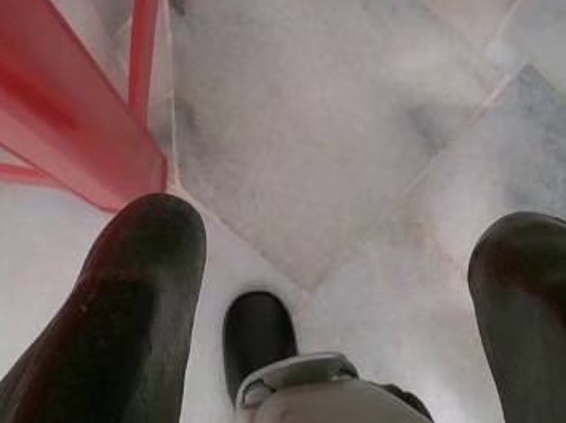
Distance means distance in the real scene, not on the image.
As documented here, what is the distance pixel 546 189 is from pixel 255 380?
443mm

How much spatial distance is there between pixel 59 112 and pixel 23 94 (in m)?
0.043

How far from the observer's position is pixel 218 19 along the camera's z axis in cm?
66.9

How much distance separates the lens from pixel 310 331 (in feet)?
2.119

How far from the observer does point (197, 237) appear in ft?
0.337

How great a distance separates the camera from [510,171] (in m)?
0.673

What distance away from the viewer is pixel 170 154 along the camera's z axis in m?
0.654

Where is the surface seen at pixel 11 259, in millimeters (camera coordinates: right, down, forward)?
(-263, 47, 634)

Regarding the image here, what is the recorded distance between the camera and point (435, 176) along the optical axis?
0.668 metres

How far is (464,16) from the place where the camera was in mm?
684

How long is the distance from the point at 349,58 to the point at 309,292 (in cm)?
24.5

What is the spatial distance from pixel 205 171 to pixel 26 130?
285mm

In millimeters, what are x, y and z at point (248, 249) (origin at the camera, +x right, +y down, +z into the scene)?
(-34, 39, 650)

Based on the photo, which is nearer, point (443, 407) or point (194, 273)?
point (194, 273)

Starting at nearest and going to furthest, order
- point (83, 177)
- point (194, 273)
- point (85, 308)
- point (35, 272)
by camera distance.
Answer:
point (85, 308), point (194, 273), point (83, 177), point (35, 272)

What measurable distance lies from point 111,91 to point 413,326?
0.373m

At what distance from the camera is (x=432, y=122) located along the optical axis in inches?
26.48

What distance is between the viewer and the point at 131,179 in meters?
0.552

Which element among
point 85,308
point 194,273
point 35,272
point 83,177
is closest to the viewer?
point 85,308

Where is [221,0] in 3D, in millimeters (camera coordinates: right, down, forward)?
(-64, -217, 671)

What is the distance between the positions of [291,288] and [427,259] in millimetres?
141

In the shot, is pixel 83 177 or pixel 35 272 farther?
pixel 35 272

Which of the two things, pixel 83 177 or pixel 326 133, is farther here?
pixel 326 133
